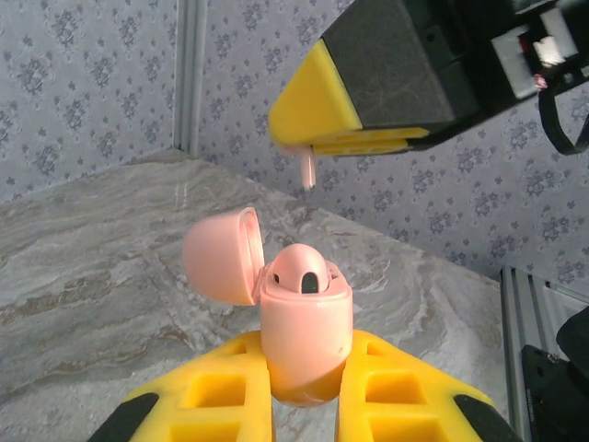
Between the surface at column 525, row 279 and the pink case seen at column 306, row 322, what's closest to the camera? The pink case seen at column 306, row 322.
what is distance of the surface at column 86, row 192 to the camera Around 57.4 cm.
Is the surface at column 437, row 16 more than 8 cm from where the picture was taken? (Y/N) Y.
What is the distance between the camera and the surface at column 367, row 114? Around 11.0 cm.
